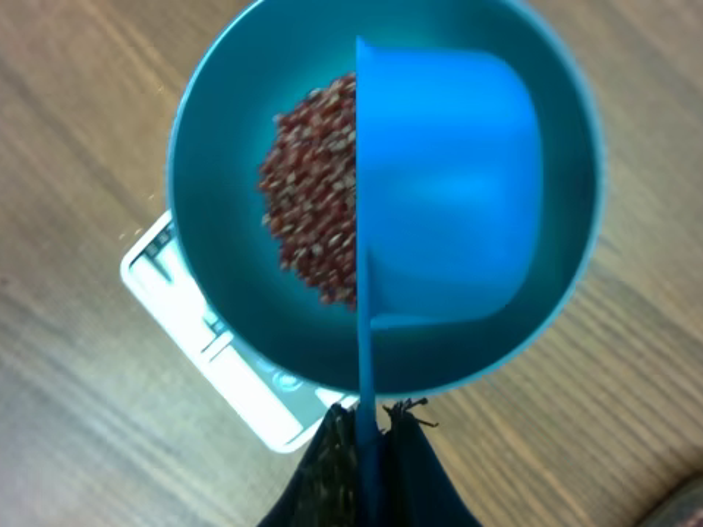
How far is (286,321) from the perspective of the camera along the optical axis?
0.225m

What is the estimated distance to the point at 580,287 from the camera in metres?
0.270

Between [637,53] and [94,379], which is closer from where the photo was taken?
[637,53]

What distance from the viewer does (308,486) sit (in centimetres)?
6.4

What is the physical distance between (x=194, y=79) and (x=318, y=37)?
60 millimetres

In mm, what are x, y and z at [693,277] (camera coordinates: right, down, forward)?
(199, 8, 261)

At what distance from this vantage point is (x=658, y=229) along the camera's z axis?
262mm

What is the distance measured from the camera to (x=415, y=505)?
5.8 cm

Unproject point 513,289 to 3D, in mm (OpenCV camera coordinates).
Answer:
(71, 11, 203)

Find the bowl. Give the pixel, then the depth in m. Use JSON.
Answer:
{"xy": [564, 278], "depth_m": 0.176}

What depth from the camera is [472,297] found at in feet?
0.678

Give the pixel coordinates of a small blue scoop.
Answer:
(454, 176)

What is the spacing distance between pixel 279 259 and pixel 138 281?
10.1 cm

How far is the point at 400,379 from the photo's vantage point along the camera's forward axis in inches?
7.62

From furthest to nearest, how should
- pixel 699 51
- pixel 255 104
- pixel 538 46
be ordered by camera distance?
pixel 699 51, pixel 255 104, pixel 538 46

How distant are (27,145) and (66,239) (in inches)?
2.52

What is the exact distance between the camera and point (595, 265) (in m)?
0.268

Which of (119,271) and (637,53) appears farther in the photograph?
(119,271)

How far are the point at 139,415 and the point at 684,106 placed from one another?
1.243 ft
